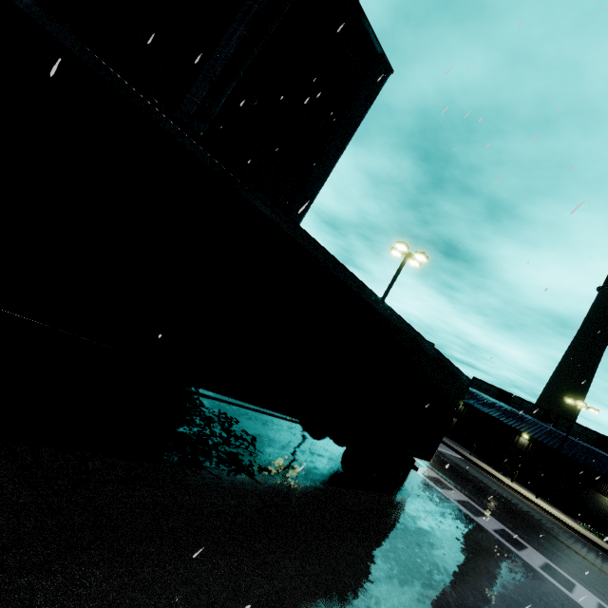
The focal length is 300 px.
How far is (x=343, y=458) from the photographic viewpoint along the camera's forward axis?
7852 millimetres

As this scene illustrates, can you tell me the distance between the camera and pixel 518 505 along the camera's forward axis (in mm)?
19641

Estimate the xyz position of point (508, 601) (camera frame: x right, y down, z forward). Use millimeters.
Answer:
(4241, 6169, 6297)

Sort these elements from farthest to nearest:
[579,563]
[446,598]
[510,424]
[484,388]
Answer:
[484,388]
[510,424]
[579,563]
[446,598]

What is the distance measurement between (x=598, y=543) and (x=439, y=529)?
84.0 feet

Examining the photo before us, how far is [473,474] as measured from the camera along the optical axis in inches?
864

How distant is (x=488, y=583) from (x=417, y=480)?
4999mm

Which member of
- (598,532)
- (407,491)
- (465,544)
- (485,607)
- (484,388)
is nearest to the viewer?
(485,607)

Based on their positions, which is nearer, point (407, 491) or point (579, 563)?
point (407, 491)

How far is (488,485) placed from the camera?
68.1 ft

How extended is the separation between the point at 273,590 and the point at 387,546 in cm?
324

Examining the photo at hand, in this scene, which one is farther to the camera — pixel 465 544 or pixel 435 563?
pixel 465 544

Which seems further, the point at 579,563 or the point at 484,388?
the point at 484,388

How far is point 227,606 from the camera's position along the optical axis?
2.94 m

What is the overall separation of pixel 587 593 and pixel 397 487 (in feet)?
24.7

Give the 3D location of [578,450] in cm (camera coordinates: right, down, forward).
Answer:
(3271, 1752, 3628)

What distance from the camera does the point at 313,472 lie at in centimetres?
694

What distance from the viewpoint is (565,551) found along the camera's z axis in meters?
14.4

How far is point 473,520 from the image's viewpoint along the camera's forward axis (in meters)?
10.6

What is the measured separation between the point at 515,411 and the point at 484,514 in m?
40.0

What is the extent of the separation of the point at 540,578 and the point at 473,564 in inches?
150

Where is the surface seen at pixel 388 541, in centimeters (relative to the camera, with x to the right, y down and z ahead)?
(163, 459, 589)

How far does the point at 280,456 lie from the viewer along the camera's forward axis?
6793 millimetres
